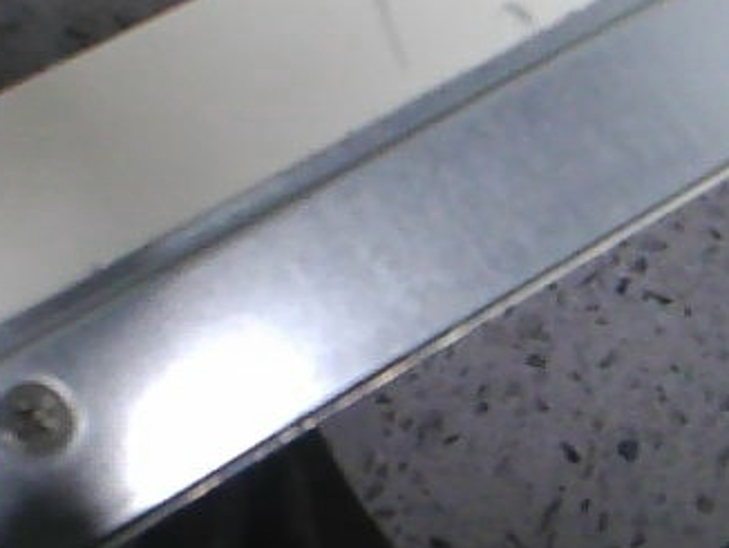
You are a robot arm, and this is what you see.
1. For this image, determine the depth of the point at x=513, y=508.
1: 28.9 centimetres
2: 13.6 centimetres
2: 13.6 centimetres
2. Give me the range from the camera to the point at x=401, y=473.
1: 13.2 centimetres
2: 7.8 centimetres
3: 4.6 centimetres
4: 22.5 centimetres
1: 13.2 centimetres
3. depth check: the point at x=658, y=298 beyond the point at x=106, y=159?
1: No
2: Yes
2: Yes
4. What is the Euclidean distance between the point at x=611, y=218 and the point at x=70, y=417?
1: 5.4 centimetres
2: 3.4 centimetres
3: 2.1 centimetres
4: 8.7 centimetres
1: 5.4 centimetres
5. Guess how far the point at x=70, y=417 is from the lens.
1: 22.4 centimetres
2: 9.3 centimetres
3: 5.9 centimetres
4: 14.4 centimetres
2: 9.3 centimetres
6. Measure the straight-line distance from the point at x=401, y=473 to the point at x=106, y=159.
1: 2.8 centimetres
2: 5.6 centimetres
2: 5.6 centimetres
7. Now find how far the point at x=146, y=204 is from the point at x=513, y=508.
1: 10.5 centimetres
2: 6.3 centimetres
2: 6.3 centimetres
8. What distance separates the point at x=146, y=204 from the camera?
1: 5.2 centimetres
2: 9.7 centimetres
2: 9.7 centimetres
